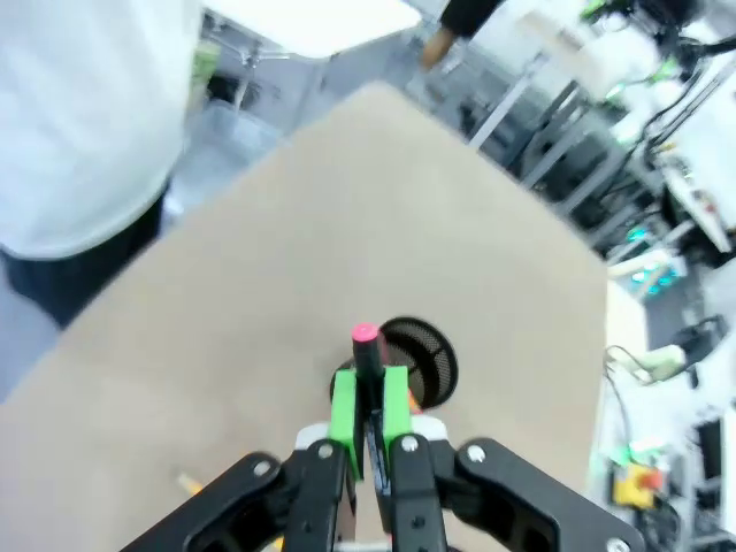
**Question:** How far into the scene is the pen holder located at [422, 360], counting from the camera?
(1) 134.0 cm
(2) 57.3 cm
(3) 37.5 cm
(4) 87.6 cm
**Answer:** 3

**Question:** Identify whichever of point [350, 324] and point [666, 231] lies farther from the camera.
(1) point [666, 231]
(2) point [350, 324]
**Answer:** 1

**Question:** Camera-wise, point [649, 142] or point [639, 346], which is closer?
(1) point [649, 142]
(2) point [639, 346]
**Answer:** 2

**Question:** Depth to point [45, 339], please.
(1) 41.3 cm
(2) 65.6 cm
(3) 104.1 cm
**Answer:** 3

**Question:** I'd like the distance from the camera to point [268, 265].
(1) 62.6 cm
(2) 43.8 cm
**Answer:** 2

